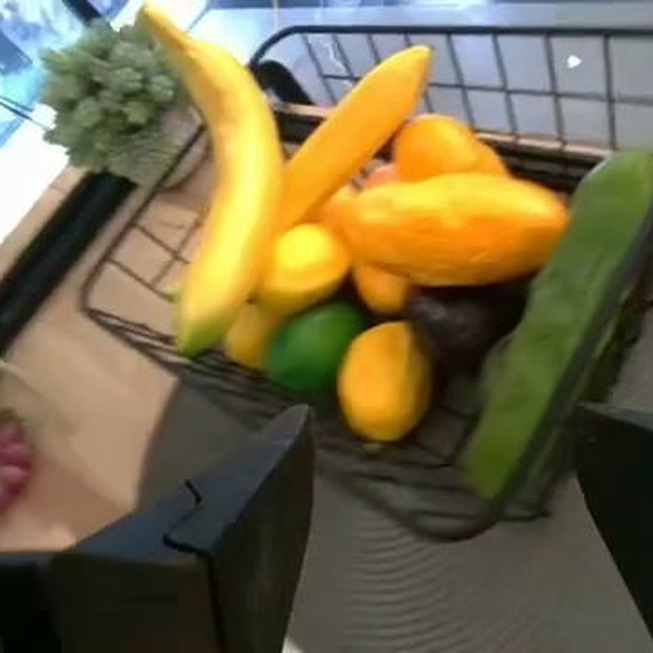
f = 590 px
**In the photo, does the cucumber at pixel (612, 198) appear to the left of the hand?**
No.

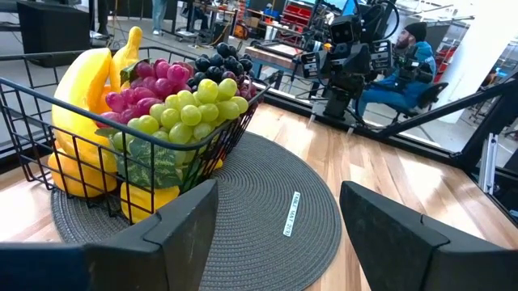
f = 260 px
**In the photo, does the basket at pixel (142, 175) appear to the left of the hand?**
Yes.

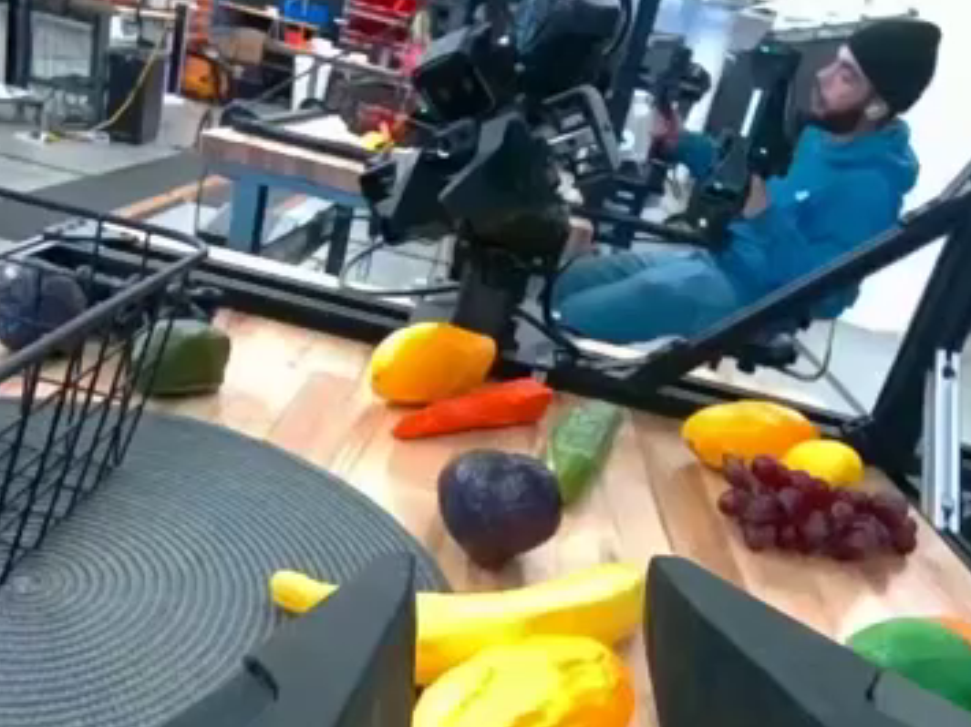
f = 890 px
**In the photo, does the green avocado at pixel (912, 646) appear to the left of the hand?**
No.

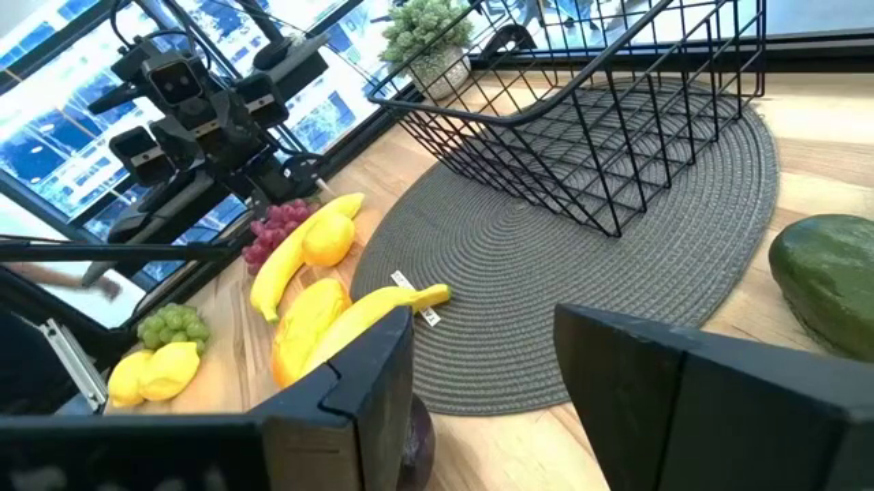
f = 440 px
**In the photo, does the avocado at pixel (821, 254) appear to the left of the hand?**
No.

